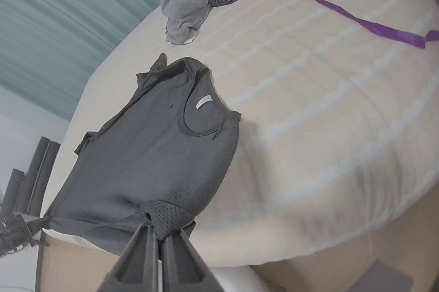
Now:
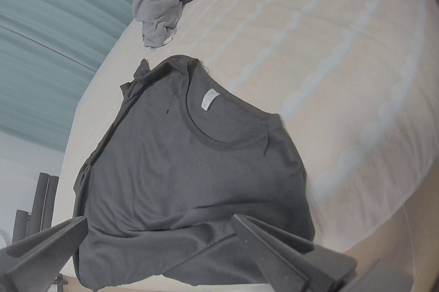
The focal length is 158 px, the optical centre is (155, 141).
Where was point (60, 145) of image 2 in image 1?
[67, 113]
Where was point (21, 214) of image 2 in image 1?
[17, 174]
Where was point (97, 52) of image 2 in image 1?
[118, 29]
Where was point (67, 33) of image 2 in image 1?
[92, 5]
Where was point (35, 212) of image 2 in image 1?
[30, 173]
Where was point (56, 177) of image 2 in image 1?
[57, 144]
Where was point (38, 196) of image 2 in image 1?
[36, 159]
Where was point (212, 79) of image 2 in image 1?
[215, 90]
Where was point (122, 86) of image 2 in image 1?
[138, 75]
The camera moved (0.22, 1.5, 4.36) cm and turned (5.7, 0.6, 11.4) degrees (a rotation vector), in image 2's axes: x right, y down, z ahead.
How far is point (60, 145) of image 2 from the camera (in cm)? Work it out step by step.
In image 1: (67, 113)
Lens distortion: too large to triangulate
Depth ≈ 236.4 cm
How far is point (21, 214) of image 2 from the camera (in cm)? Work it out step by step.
In image 1: (17, 174)
Lens distortion: too large to triangulate
Depth ≈ 158.3 cm
